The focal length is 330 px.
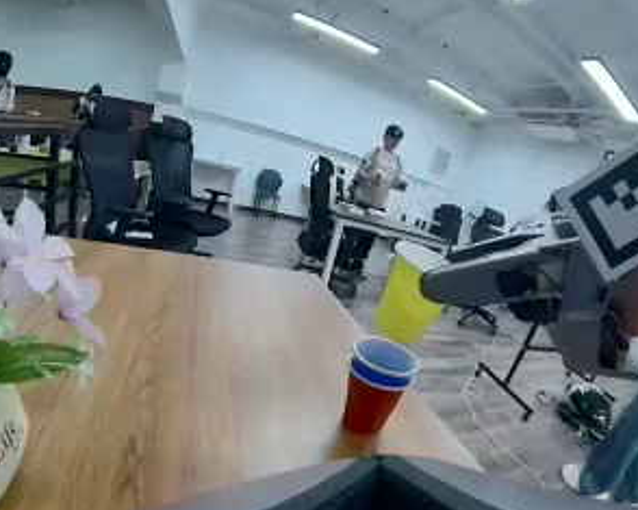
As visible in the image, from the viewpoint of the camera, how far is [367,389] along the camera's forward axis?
0.316m

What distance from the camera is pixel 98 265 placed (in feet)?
1.941

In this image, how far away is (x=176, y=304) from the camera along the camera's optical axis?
52.6 centimetres

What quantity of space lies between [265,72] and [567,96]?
4.714 m

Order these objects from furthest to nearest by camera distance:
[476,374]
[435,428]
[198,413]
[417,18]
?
[417,18] → [476,374] → [435,428] → [198,413]

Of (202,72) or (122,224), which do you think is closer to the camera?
(122,224)

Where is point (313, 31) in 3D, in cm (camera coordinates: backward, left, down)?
(-492.4, 17.8, -362.0)

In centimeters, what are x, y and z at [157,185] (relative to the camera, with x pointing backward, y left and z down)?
(-238.8, 120.2, -52.9)

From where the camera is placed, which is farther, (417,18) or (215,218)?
(417,18)

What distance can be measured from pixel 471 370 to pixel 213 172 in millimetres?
4878

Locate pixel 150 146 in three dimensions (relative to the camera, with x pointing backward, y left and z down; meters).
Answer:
(-2.349, 1.250, -0.817)

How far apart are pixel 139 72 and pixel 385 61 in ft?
12.842

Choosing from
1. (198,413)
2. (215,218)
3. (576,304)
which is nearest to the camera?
(576,304)

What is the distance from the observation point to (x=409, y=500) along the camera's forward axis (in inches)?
2.98

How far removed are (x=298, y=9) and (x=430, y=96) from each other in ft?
9.572

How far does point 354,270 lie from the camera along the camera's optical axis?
3.409m

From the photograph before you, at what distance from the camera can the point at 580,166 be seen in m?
4.218

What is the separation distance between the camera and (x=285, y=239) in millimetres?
4669

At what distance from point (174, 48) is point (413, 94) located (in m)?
3.982

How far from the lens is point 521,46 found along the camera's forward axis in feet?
11.404

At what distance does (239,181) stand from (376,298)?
3.481 m

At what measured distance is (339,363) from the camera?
47.6 cm

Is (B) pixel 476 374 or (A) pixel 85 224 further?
(B) pixel 476 374
